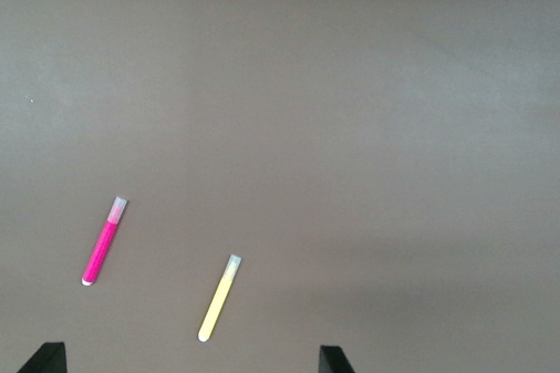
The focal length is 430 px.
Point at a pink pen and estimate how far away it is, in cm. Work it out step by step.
Position in the image: (105, 238)
Edge pixels: (86, 284), (121, 199)
Span in pixels = sqrt((121 - 86)^2 + (284 - 199)^2) = 92 px
True span: about 13.2 cm
Depth = focal length * true span / span in pixels = 430 * 13.2 / 92 = 61.7 cm
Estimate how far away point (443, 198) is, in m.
0.602
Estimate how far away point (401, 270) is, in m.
0.613
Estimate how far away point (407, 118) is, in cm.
58.8
